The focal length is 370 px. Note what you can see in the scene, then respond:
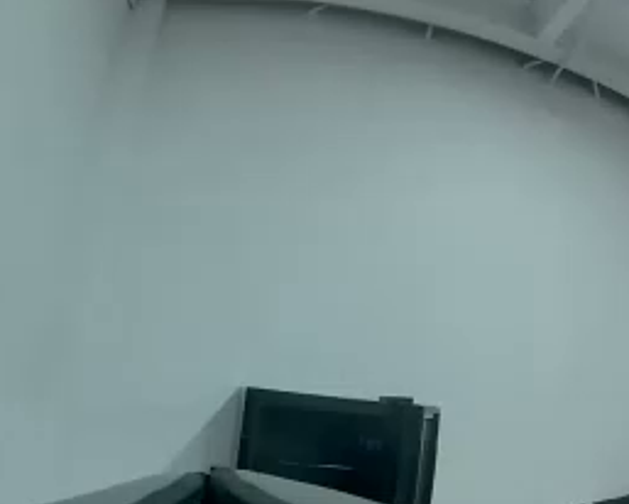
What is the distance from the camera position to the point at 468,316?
1.535 metres

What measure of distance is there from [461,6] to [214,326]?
7.575 feet

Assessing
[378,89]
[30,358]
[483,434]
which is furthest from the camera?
[378,89]

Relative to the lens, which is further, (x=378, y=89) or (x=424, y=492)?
(x=378, y=89)

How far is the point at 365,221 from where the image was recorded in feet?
5.219

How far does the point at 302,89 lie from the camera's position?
1804 millimetres

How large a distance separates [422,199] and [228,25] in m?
1.399

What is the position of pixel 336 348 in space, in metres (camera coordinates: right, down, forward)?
(0.088, 0.351, 1.356)

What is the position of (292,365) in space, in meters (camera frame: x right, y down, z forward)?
(-0.068, 0.404, 1.293)

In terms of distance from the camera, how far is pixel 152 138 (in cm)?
151.5

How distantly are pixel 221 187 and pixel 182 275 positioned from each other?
41.6 centimetres

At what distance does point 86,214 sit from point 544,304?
6.666 ft

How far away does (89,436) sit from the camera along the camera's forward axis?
102.2cm

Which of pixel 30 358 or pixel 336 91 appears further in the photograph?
pixel 336 91

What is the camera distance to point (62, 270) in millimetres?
1198

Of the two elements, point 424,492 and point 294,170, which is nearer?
point 424,492

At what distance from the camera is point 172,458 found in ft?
3.529

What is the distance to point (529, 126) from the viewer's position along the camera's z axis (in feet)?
6.836

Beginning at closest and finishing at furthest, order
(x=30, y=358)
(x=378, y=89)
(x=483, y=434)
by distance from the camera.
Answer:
(x=30, y=358)
(x=483, y=434)
(x=378, y=89)

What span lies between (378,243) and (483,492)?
3.485 ft

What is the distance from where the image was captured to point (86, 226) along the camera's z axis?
4.250 feet

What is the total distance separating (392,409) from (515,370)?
0.817m

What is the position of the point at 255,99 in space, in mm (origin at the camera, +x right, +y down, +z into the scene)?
(-256, -739, 1719)
